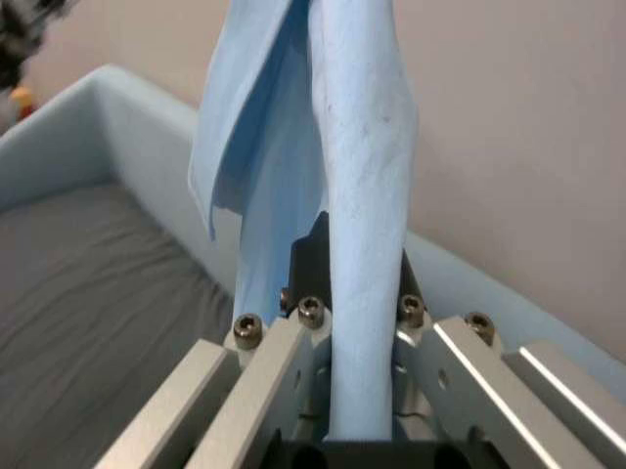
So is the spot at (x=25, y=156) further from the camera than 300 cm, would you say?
Nope.
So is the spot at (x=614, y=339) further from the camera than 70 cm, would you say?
Nope.
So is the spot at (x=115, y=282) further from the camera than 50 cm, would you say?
Yep.
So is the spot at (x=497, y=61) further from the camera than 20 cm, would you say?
Yep.
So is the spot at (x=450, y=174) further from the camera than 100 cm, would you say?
Nope.
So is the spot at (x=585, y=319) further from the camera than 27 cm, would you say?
Yep.
